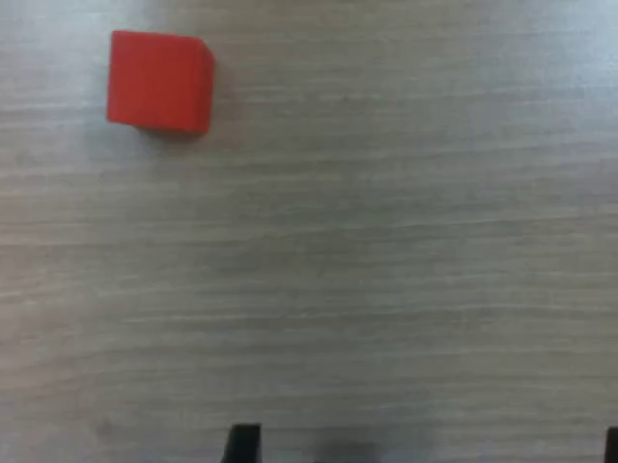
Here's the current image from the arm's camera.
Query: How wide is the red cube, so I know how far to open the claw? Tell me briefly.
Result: The breadth of the red cube is about 31 millimetres.
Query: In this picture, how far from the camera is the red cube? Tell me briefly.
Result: The distance between the lens and the red cube is 168 millimetres.
